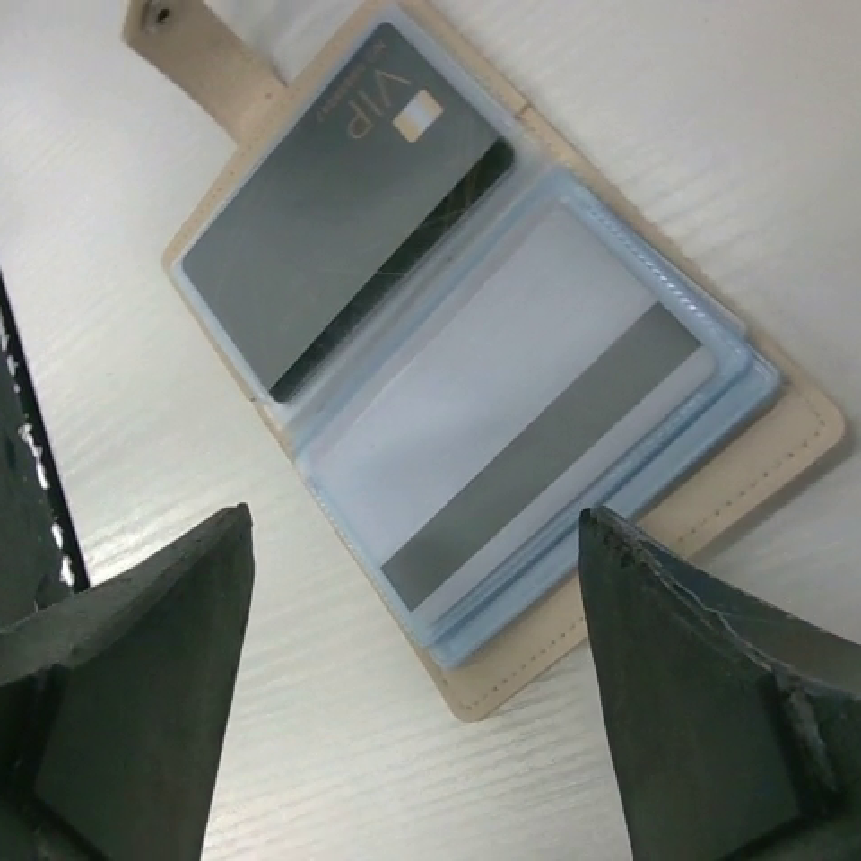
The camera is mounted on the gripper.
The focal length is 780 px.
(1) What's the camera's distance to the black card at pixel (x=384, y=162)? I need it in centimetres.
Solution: I'd estimate 19 cm.
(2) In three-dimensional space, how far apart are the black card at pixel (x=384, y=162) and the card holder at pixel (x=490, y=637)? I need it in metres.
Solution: About 0.12 m.
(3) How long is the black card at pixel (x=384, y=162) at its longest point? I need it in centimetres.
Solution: Roughly 8 cm.
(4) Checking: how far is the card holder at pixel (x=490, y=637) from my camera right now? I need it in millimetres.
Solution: I'd say 170 mm.
